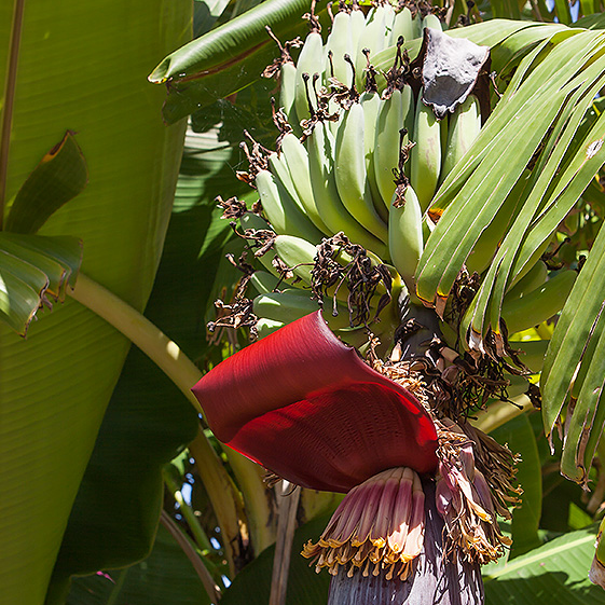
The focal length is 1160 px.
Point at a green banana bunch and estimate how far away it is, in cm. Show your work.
Pixel: (372, 163)
Edges: (314, 27), (437, 308)
Size in pixels = sqrt((437 - 314)^2 + (308 - 27)^2) = 307 px
Actual size ≈ 26.8 cm
Depth = focal length * actual size / size in pixels = 1160 * 26.8 / 307 = 101.3 cm
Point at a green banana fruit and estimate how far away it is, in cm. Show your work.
Pixel: (356, 172)
Edges: (344, 111), (376, 237)
Size in pixels = sqrt((376 - 344)^2 + (237 - 111)^2) = 130 px
Actual size ≈ 11.1 cm
Depth = focal length * actual size / size in pixels = 1160 * 11.1 / 130 = 99.0 cm
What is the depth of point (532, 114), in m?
0.91
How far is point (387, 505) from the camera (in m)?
0.87
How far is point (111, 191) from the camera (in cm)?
127.8
